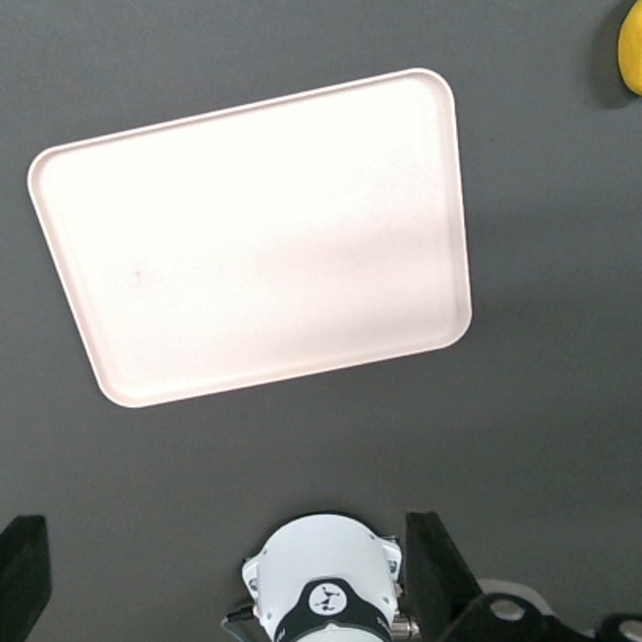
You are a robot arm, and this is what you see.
The cream-white tray at (254, 241) lies at roughly 56.6 cm from the camera.
The cream-white tray at (254, 241) has a width of 26.1 cm.
The actual length of the cream-white tray at (254, 241) is close to 37.5 cm.
